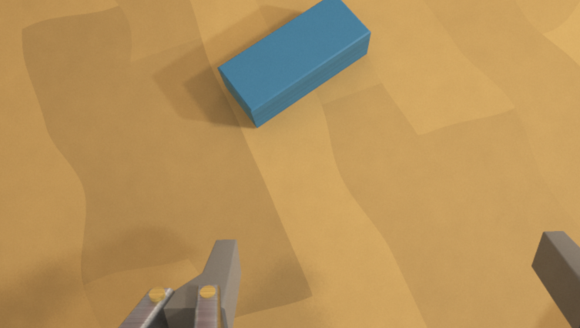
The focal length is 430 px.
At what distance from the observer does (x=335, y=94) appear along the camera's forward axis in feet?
0.885

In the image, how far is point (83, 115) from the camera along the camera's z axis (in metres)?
0.277

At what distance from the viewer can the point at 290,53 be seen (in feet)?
0.824

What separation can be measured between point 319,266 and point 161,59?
16.9cm

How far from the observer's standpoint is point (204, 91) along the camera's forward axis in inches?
10.88

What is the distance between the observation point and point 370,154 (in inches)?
10.09

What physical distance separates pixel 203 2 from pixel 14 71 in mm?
134

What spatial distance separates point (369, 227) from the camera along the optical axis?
244 millimetres

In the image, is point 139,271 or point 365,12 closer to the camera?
point 139,271

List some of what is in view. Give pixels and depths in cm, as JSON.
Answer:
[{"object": "block", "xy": [295, 59], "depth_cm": 25.0}]

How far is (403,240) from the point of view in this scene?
240 mm

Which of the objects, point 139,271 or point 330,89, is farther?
point 330,89

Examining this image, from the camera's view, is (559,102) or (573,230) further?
(559,102)

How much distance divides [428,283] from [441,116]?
3.96 inches

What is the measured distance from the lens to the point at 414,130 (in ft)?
0.850

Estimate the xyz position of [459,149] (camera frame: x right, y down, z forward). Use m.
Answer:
(0.102, -0.009, 0.254)

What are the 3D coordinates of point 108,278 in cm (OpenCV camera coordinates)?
(-10.2, 6.5, 24.5)

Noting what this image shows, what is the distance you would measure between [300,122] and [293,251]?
7.9cm
